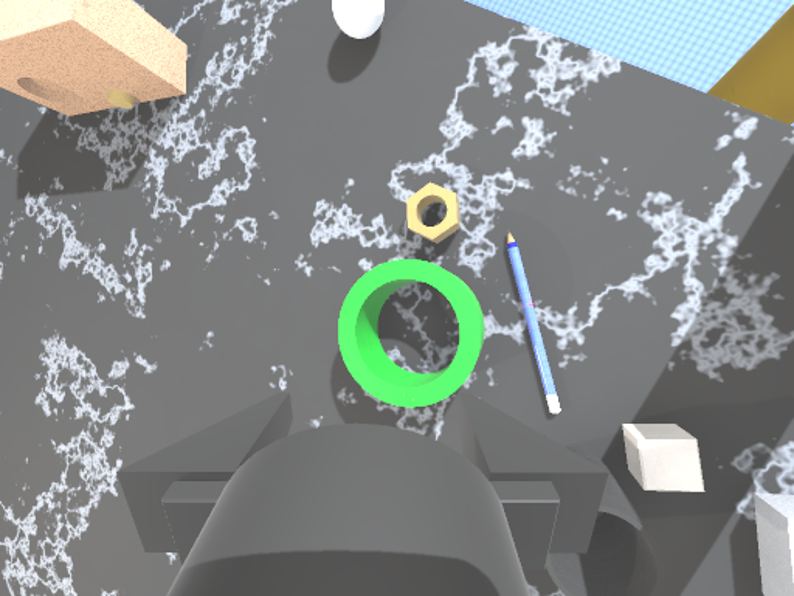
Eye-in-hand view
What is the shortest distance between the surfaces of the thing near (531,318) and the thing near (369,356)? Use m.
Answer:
0.030
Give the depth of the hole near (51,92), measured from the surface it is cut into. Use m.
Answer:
0.012
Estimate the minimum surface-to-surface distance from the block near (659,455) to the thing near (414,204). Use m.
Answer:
0.185
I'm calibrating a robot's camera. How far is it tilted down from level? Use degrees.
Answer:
73
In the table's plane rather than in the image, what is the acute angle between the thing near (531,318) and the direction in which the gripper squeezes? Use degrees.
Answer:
76
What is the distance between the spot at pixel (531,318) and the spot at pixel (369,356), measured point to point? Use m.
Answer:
0.124
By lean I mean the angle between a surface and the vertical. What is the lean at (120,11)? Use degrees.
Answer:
0
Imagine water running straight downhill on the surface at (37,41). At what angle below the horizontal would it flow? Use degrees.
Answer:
90
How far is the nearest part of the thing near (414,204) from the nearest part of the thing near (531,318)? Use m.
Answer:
0.037
